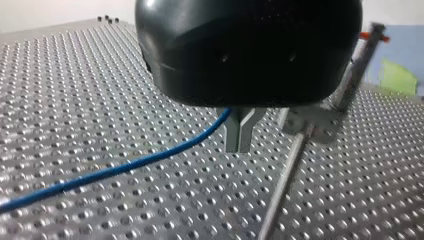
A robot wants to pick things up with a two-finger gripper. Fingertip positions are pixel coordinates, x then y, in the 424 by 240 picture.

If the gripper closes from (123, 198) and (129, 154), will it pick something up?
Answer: Yes

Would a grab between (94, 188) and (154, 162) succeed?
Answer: No

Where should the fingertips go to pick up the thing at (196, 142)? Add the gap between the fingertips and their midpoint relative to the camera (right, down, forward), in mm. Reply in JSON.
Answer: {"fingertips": [[124, 156], [140, 191]], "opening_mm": 50, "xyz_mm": [-74, 38, 269]}

